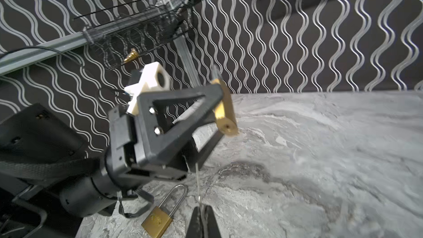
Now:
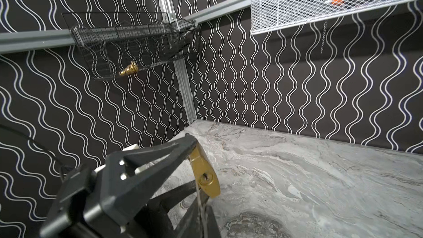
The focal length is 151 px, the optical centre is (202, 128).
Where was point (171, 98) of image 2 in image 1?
[177, 78]
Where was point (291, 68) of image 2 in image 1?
[283, 23]
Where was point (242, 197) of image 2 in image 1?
[235, 151]
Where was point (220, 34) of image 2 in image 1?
[211, 4]
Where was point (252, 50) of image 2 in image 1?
[243, 13]
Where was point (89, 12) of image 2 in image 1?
[93, 12]
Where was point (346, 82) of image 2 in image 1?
[342, 25]
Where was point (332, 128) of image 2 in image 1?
[333, 79]
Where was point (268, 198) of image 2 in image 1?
[256, 149]
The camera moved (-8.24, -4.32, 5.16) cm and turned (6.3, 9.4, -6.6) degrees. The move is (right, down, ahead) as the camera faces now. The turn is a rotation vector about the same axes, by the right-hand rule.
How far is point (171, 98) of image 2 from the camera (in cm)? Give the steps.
Same point in image 1: (177, 78)
Lens distortion: small
With the camera's turn undone = (177, 78) rotated by (-6.3, -9.4, 6.6) degrees = (157, 90)
Shift in x = 157 - 171 = -14 px
Pixels from centre = 157 - 202 = -45 px
Depth = (focal length · move right - pixels from centre · move ahead) / shift = (151 · (-8.24) - (-45) · 5.16) / (-14) = (-1244.24 - (-232.2)) / (-14) = -1012.04 / (-14) = 72.3 cm
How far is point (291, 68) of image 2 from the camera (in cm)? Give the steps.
Same point in image 1: (283, 23)
Lens distortion: small, but non-square pixels can throw off triangulation
Estimated depth ≈ 47.4 cm
